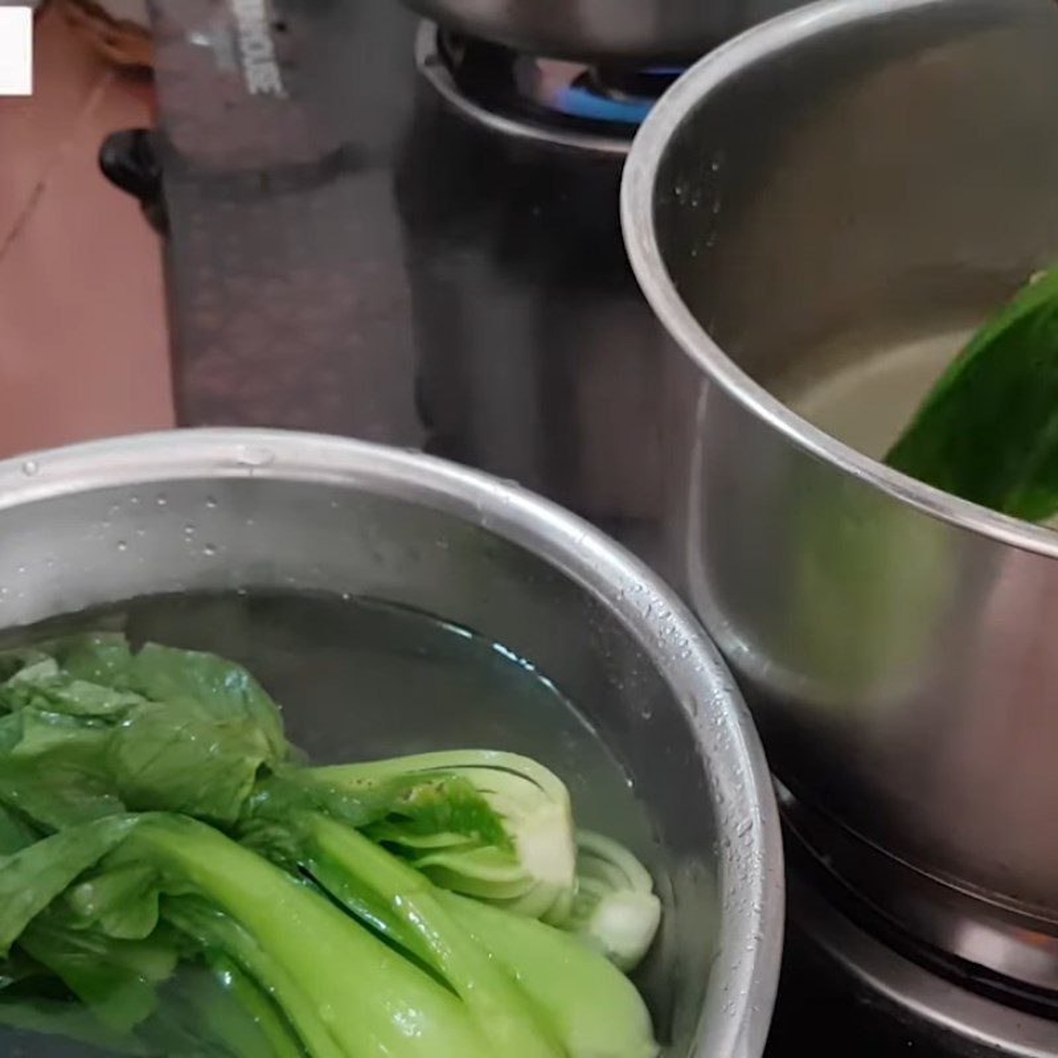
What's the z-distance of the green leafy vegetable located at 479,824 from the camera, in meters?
0.731 metres
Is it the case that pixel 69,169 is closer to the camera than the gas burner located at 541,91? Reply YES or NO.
NO
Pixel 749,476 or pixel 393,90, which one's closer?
pixel 749,476
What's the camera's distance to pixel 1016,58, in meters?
0.847 metres
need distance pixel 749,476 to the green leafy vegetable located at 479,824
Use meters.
0.148 metres
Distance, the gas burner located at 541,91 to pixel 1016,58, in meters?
0.241 metres
